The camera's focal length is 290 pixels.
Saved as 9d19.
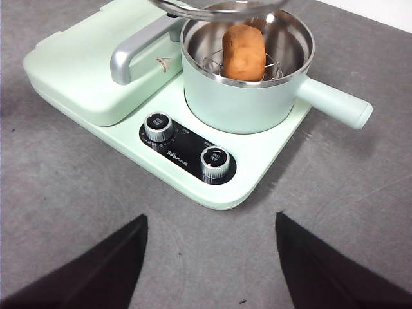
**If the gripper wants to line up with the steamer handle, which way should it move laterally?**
Right.

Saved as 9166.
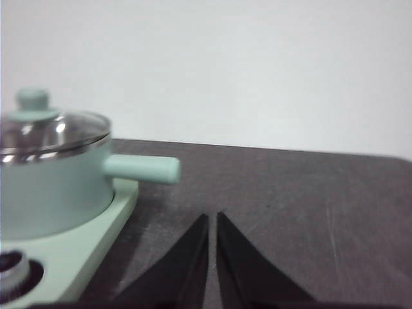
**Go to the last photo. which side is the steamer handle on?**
Left.

